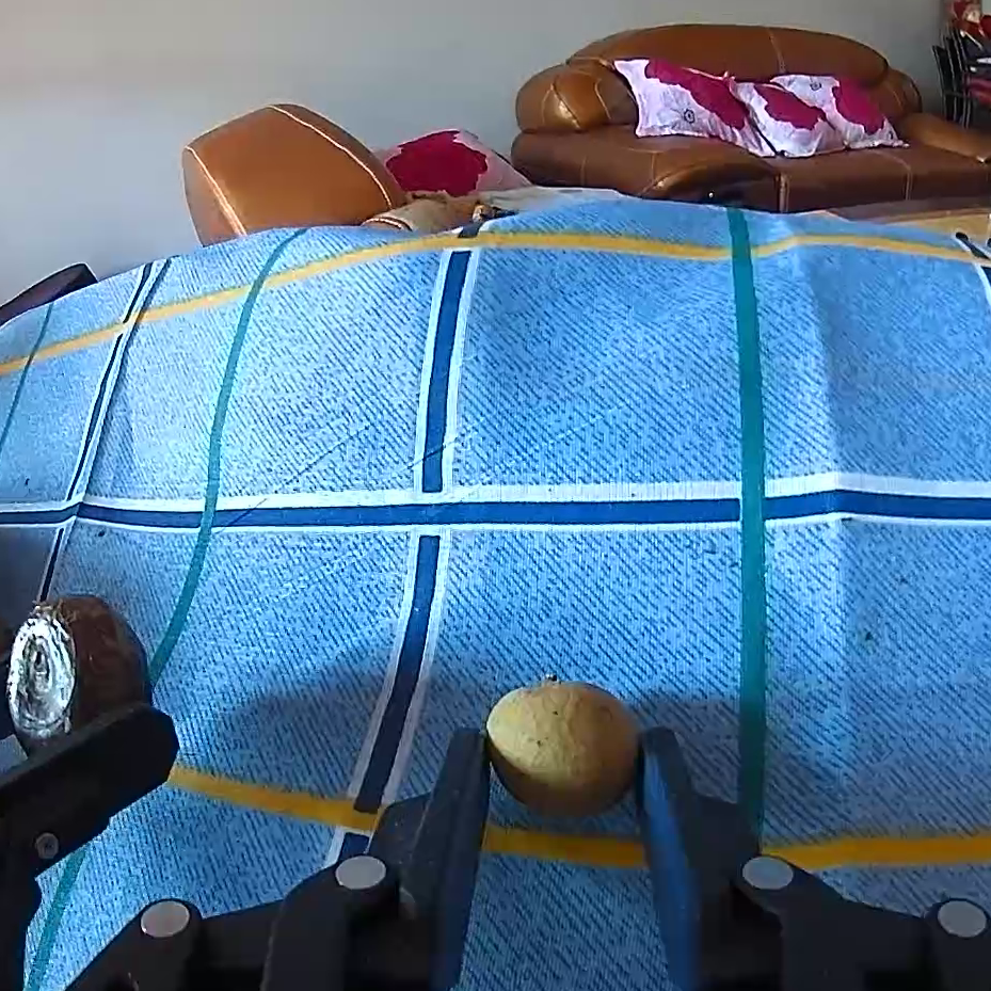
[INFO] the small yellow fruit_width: 1.0 inches.
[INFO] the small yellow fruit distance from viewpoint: 4.3 inches.
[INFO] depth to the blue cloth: 6.0 inches.
